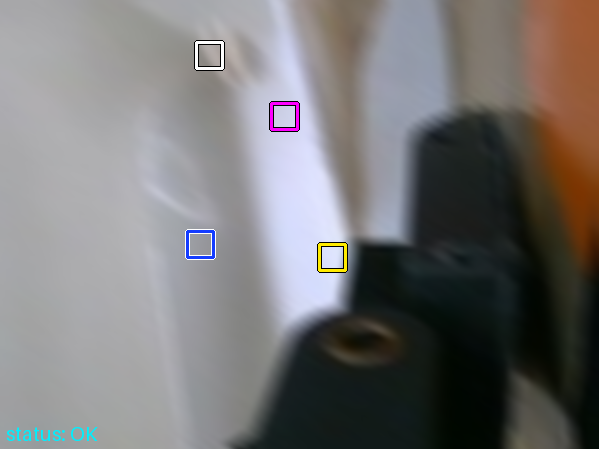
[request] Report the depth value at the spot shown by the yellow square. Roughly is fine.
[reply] about 9 inches
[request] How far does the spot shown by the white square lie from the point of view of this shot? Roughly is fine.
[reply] about 9 inches
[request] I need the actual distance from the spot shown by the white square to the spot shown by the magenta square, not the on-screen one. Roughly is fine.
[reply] about 1 inch
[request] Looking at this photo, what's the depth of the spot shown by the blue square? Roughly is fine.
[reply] about 9 inches
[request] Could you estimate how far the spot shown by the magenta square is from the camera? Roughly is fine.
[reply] about 9 inches
